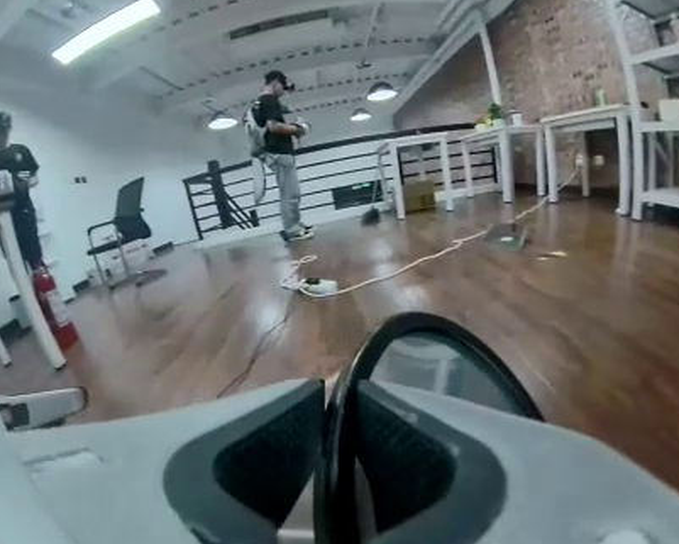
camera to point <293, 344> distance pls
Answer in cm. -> 79.0
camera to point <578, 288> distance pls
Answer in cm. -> 68.5
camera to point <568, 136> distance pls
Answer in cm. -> 185.8
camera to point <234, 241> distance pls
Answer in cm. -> 308.7
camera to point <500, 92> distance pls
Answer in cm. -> 259.7
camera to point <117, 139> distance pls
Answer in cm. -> 290.8
